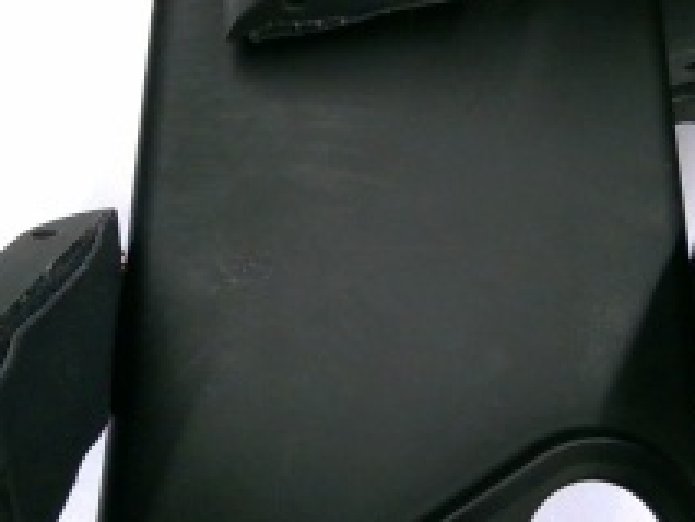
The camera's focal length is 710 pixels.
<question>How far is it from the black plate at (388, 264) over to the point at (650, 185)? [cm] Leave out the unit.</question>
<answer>3.5</answer>
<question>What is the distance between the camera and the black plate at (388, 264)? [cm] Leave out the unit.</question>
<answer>8.8</answer>
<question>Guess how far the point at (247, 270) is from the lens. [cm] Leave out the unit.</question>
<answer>8.8</answer>
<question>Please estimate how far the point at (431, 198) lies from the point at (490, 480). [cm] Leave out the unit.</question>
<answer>3.5</answer>
